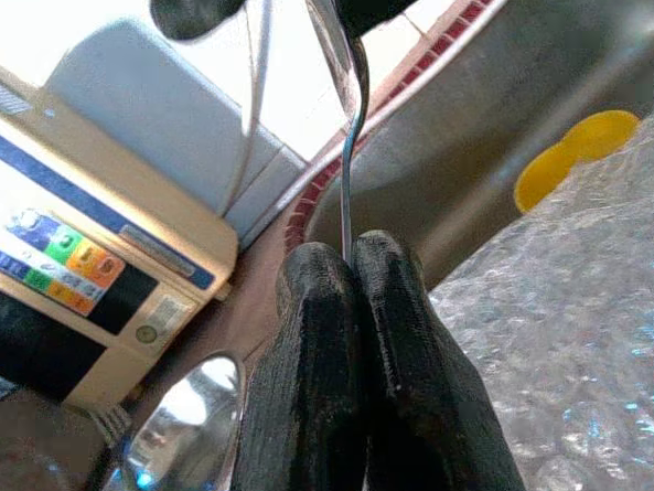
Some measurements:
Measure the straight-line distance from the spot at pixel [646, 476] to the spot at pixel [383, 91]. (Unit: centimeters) 46.0 cm.
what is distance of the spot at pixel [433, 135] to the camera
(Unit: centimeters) 45.3 cm.
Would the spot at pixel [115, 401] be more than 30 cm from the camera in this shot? Yes.
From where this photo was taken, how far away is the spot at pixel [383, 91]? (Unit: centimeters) 48.9 cm.
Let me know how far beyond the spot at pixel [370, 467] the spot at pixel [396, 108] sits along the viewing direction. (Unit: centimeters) 37.3 cm.
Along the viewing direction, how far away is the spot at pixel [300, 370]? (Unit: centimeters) 6.1 cm.
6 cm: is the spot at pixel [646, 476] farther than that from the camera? Yes.
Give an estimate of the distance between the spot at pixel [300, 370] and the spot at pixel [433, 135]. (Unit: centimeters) 42.7 cm.
